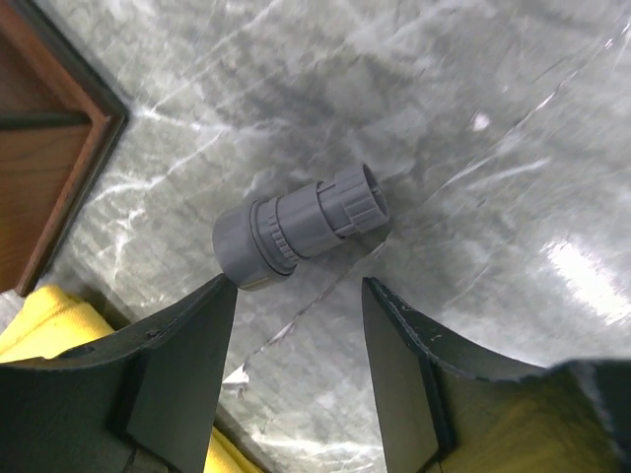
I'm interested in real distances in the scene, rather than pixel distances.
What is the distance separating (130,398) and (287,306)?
107mm

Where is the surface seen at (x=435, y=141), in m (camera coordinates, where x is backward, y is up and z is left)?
(-0.127, 0.032, -0.040)

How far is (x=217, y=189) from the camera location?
0.166m

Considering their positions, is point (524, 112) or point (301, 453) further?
point (301, 453)

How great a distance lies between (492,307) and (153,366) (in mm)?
114

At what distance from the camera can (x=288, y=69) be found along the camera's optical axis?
0.138 m

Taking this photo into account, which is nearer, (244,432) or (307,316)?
(307,316)

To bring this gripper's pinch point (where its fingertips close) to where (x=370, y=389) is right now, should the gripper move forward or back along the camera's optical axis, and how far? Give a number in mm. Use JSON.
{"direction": "forward", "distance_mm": 20}

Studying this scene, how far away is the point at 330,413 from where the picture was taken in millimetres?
183

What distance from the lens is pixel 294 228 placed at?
129 mm

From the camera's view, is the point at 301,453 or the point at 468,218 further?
the point at 301,453

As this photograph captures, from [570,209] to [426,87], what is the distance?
0.193 ft

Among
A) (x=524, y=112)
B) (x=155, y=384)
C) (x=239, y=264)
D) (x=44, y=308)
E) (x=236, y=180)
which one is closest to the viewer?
(x=155, y=384)

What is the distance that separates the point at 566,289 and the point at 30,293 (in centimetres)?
27.2

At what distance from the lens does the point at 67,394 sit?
50 millimetres

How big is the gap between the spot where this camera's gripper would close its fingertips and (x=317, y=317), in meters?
0.026

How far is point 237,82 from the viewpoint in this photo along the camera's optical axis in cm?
14.7

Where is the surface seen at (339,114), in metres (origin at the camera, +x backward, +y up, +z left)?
(-0.136, 0.044, -0.009)

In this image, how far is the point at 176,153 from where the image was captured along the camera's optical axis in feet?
0.553

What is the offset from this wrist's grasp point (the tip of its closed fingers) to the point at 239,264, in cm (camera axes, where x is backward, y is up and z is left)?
(1.4, 0.9, 2.0)

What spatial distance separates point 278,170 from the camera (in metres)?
0.153

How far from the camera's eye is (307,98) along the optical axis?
0.139 m

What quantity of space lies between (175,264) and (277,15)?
0.121 m

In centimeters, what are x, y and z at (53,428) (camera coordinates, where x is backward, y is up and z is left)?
(-5.2, -2.6, 3.6)

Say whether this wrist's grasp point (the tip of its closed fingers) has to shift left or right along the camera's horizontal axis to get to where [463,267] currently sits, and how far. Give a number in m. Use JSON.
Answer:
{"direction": "right", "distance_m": 0.059}

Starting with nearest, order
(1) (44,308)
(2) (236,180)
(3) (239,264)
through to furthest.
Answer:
(3) (239,264) < (2) (236,180) < (1) (44,308)

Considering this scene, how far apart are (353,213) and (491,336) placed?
7.1 cm
